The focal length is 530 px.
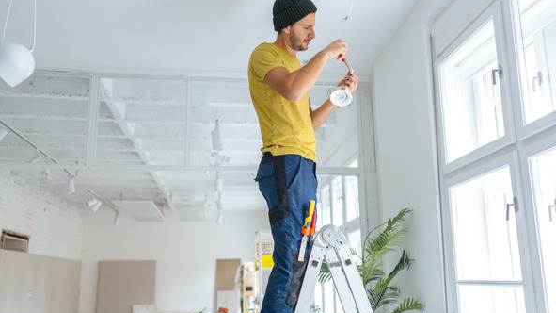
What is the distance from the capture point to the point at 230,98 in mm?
4472

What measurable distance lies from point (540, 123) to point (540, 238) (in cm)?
45

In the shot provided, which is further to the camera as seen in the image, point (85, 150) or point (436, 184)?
point (85, 150)

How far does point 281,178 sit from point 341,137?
8.01ft

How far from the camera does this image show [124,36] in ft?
12.5

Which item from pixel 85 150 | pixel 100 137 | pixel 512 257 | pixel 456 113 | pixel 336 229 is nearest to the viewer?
pixel 336 229

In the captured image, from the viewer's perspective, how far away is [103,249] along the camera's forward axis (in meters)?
11.9

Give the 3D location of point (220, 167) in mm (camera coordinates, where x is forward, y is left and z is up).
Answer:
(4210, 447, -84)

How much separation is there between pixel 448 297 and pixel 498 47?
53.3 inches

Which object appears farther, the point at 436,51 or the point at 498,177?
the point at 436,51

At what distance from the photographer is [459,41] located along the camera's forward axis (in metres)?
2.77

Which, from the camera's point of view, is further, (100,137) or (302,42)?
(100,137)

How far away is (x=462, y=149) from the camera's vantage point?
2821mm

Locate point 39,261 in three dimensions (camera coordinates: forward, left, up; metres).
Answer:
(9.13, 3.97, -1.75)

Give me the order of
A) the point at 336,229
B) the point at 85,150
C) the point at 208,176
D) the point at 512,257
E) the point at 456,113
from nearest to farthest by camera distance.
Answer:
the point at 336,229, the point at 512,257, the point at 456,113, the point at 85,150, the point at 208,176

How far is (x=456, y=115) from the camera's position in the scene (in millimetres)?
2904

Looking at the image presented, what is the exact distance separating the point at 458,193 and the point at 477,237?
283 mm

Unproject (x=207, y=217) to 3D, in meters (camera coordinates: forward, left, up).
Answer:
(12.19, 1.59, -1.37)

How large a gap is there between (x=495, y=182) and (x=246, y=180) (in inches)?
256

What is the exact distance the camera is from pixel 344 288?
6.53 feet

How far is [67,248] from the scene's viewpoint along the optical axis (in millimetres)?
10992

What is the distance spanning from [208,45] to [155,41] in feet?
1.22

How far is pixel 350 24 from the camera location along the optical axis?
3.60m
